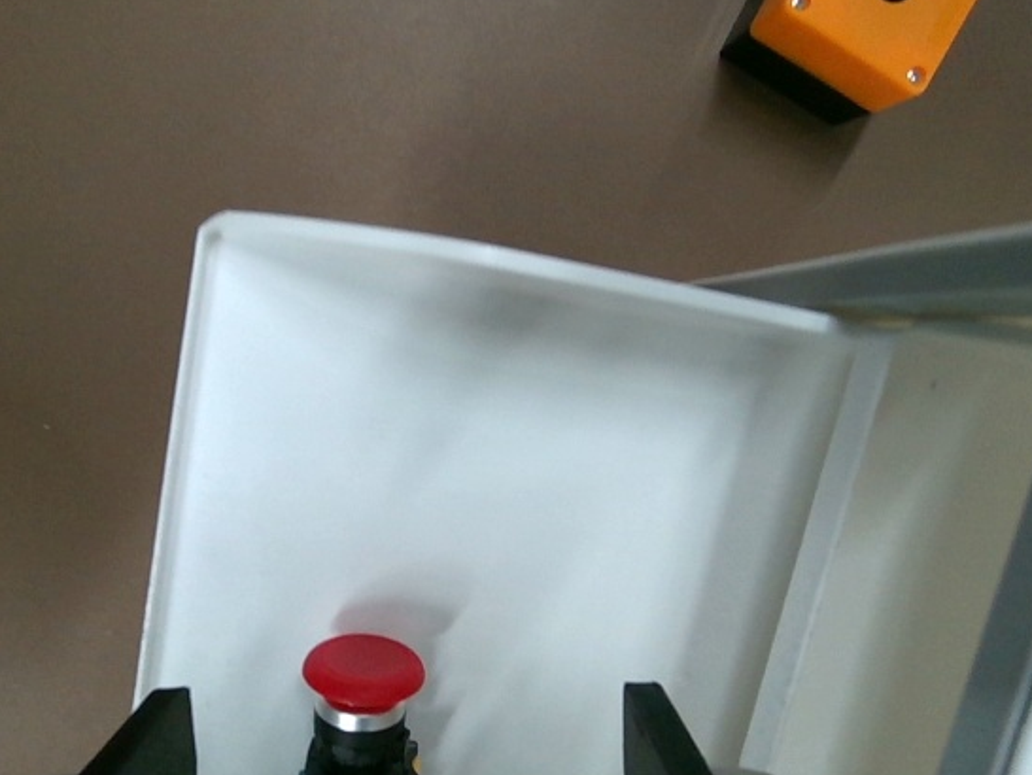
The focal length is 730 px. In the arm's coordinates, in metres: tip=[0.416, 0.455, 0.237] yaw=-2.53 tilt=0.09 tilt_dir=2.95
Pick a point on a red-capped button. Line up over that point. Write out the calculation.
Red-capped button: at (365, 673)
Where the gripper would land: (406, 562)
Error right in the image ≈ -0.013 m
Error up in the image ≈ -0.025 m
Image right, in the arm's axes = (cos(yaw), sin(yaw)) = (cos(-2.53), sin(-2.53)) = (-0.819, -0.574)
Image up, in the arm's axes = (-sin(yaw), cos(yaw)) = (0.574, -0.819)
Move = error right · image right + error up · image up = -0.013 · (-0.819, -0.574) + (-0.025) · (0.574, -0.819) = (-0.004, 0.028) m
Target = tip + move = (0.416, 0.455) + (-0.004, 0.028) = (0.412, 0.483) m
Length of the move = √((-0.004)² + 0.028²) = 0.028 m
Lined up before moving (within 0.02 m)? 0.028 ≥ 0.02, so no
